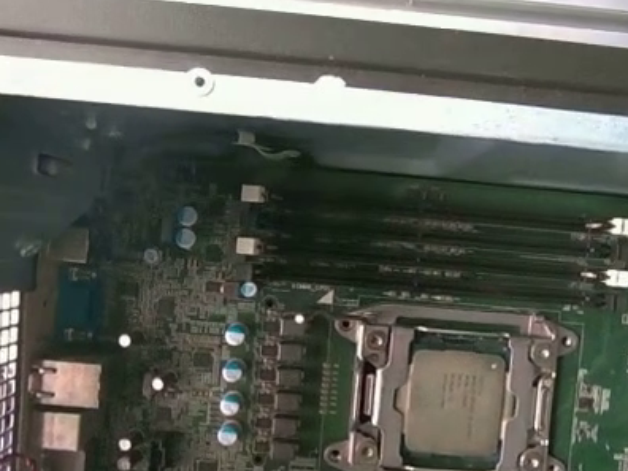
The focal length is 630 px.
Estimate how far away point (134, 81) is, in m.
0.112
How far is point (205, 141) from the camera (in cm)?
23.0
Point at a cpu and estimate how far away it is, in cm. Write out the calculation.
Position in the image: (452, 406)
Opposite edges: (448, 459), (454, 349)
Apparent span = √((454 - 448)² + (459 - 349)²) = 110 px
Actual span ≈ 4.6 cm
Depth = focal length · actual span / apparent span = 630 · 4.6 / 110 = 26.3 cm
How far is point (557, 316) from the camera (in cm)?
27.2
